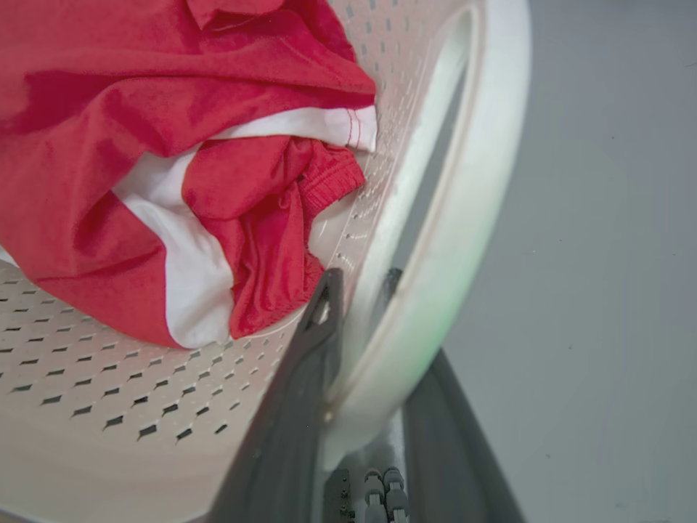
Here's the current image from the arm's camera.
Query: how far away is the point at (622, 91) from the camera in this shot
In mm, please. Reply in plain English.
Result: The depth at the point at (622, 91) is 463 millimetres.
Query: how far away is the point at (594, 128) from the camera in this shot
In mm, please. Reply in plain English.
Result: The depth at the point at (594, 128) is 465 millimetres.
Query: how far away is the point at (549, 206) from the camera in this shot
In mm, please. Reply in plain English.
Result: The depth at the point at (549, 206) is 468 millimetres.
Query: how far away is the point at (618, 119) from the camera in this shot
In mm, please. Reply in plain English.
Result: The depth at the point at (618, 119) is 464 millimetres.
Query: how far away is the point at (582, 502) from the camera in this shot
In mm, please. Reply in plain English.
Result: The depth at the point at (582, 502) is 449 millimetres.
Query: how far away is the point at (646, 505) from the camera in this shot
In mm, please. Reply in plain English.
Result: The depth at the point at (646, 505) is 448 millimetres.
